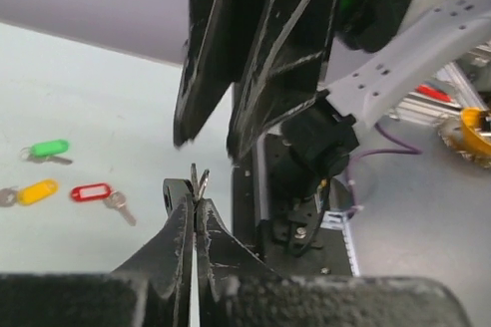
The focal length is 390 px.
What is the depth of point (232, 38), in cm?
19.2
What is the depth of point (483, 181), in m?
0.709
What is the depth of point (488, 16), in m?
0.392
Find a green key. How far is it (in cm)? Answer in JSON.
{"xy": [52, 148], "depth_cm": 50.1}
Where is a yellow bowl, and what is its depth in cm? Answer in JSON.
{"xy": [476, 143], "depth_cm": 72.9}
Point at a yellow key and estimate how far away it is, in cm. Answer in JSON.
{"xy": [43, 188], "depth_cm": 45.9}
